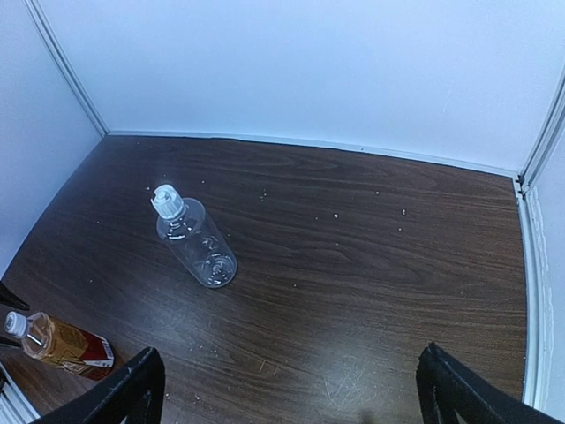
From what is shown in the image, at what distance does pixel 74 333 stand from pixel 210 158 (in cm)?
44.3

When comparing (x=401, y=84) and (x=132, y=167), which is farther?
(x=132, y=167)

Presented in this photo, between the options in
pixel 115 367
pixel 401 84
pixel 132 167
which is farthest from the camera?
pixel 132 167

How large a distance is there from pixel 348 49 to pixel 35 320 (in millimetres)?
621

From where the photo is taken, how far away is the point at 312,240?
466 millimetres

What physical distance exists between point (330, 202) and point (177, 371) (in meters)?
0.361

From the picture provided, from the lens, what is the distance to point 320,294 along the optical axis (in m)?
0.408

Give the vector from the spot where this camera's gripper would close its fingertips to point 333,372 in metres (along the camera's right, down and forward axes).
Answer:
(0.057, 0.150, 0.246)

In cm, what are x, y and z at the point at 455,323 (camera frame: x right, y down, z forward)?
(22.7, 15.3, 34.2)

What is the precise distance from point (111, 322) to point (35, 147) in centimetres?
59.8

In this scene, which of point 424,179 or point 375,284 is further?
point 424,179

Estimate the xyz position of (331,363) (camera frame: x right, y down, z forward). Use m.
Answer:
(0.057, 0.195, 0.346)

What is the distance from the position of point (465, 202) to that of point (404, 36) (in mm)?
294

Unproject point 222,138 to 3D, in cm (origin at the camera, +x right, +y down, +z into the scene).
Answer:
(-15.1, -16.8, 67.6)

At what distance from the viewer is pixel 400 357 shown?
333mm

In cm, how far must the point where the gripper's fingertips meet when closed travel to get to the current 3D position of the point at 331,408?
29.1

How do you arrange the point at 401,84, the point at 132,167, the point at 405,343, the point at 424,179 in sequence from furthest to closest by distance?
the point at 132,167, the point at 424,179, the point at 401,84, the point at 405,343

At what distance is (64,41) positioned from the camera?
591mm

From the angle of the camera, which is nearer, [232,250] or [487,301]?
[487,301]

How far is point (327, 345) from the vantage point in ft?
1.185

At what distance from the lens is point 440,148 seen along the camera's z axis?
0.524 metres

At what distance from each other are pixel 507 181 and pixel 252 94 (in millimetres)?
539

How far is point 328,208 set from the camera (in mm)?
498

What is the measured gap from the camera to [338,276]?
42.0cm

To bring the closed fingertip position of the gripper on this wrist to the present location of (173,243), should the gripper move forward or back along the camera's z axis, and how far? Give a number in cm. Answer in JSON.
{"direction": "forward", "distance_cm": 25.1}

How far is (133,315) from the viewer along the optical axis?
1.409ft

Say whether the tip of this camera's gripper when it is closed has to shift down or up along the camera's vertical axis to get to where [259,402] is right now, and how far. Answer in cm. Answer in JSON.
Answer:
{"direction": "down", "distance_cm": 18.9}
